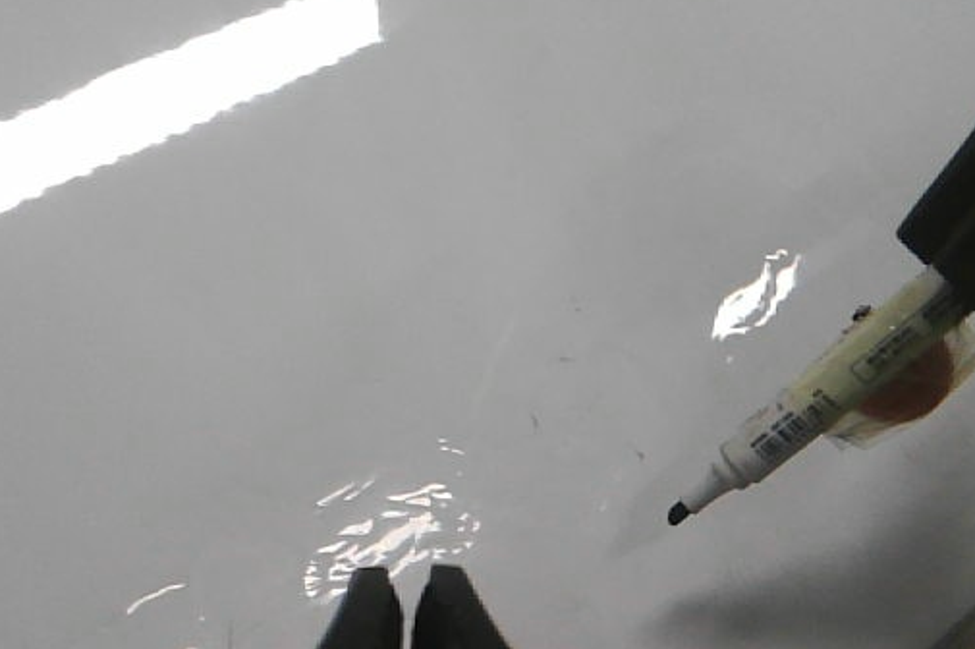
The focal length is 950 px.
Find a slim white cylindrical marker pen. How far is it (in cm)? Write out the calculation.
Pixel: (892, 337)
Edge pixels: (793, 383), (829, 426)
Size in the image = √((829 − 793)² + (426 − 383)²) = 56 px
Physical size ≈ 1.4 cm
Depth = focal length × physical size / size in the image = 950 × 1.4 / 56 = 23.8 cm
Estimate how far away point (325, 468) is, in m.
0.292
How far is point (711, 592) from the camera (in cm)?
30.3
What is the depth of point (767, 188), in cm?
36.5
